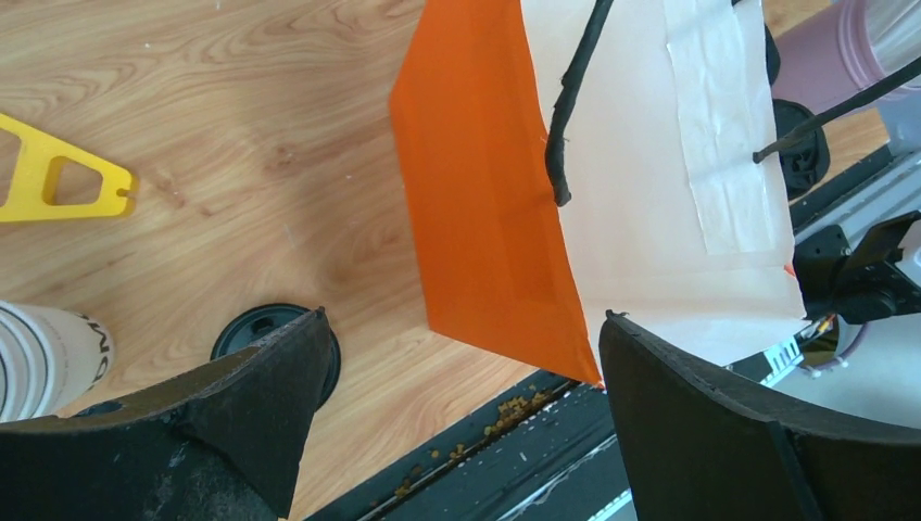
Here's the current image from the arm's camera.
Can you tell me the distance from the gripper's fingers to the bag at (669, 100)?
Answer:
roughly 15.7 cm
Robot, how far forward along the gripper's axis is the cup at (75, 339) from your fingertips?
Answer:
roughly 6.3 cm
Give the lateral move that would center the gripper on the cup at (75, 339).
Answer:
left 24.2 cm
